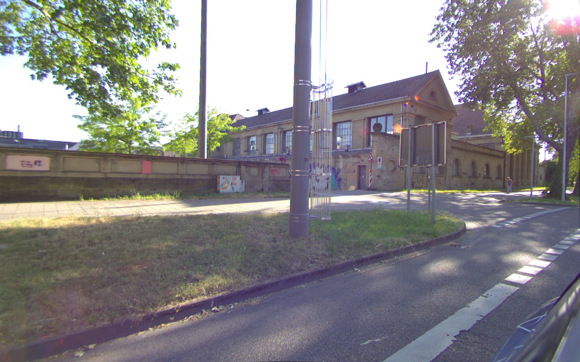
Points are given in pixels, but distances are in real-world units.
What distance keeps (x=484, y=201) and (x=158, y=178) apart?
17.1 m

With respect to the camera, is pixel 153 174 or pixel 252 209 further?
pixel 153 174

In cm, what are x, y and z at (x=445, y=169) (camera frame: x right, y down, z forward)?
(1665, -81, 3133)

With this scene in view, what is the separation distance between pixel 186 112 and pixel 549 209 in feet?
73.2

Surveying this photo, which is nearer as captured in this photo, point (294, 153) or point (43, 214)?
point (294, 153)

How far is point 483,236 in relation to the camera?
25.4ft

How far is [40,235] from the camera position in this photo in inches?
218

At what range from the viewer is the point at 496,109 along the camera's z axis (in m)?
34.6

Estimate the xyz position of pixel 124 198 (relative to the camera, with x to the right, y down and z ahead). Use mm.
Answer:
(-6145, 786, 11359)

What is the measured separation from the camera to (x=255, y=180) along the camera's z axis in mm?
16236

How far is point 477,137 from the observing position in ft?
157

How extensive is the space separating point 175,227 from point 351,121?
27230 millimetres

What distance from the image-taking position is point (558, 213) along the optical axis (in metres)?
12.4

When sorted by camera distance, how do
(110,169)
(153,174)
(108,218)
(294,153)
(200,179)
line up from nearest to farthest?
(294,153) → (108,218) → (110,169) → (153,174) → (200,179)

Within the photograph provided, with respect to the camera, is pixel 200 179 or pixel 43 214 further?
pixel 200 179

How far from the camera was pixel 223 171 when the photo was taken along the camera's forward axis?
15.1 m

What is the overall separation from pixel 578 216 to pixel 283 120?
101ft

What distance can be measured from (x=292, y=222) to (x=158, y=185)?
28.6 ft

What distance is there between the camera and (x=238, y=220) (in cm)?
794

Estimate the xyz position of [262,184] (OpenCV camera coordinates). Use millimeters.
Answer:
(-1295, 347, 16506)

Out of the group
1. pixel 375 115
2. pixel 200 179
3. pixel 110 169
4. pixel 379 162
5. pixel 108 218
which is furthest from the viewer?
pixel 375 115

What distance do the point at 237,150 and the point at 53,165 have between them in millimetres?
39384

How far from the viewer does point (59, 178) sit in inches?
424
